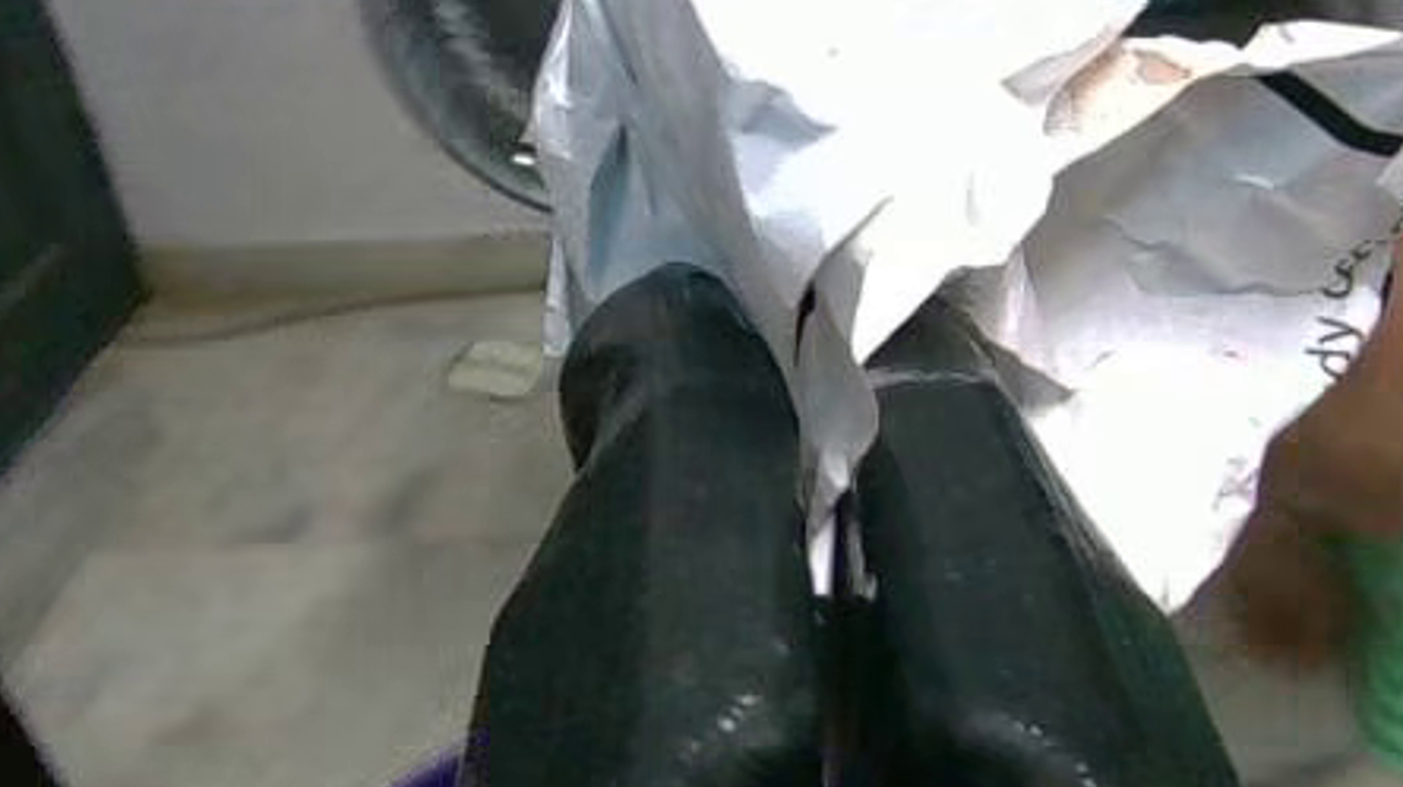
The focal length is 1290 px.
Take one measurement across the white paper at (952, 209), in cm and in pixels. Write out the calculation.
True span ≈ 7.3 cm
Edge pixels: (545, 63), (1351, 353)
Apparent span = √((1351 − 545)² + (353 − 63)²) = 857 px
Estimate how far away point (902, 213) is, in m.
0.07
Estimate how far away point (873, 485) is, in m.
0.06
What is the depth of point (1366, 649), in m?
0.97
